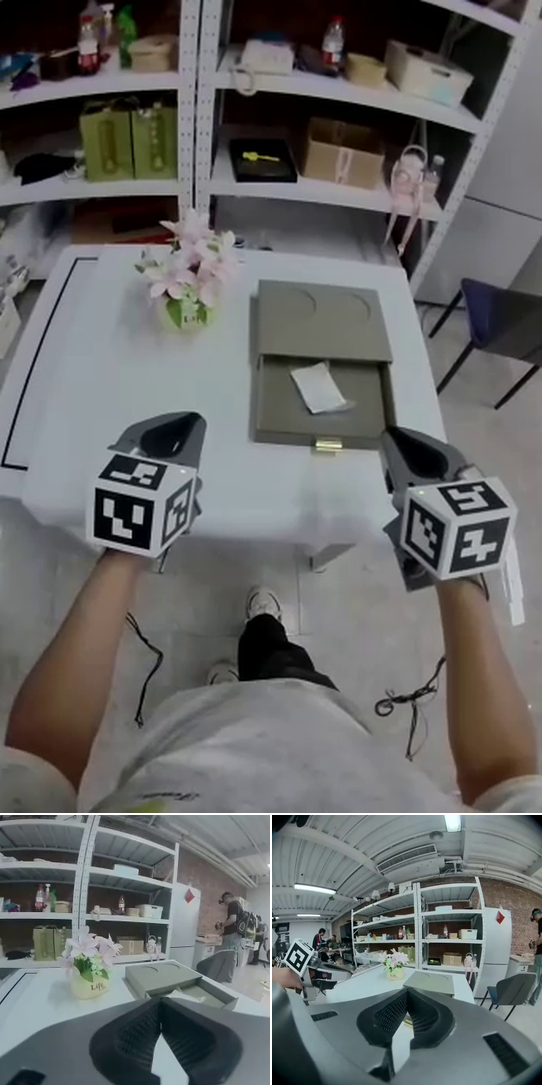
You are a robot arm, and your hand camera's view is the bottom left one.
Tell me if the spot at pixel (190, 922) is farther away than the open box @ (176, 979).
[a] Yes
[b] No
[a] Yes
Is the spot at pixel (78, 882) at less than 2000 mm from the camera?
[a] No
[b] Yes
[b] Yes
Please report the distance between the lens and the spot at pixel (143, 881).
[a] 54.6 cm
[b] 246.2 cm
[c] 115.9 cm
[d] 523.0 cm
[c] 115.9 cm
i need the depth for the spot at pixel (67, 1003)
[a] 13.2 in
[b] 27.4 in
[a] 13.2 in
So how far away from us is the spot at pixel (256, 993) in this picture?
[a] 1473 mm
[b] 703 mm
[a] 1473 mm
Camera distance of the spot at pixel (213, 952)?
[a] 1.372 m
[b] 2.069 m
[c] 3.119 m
[b] 2.069 m
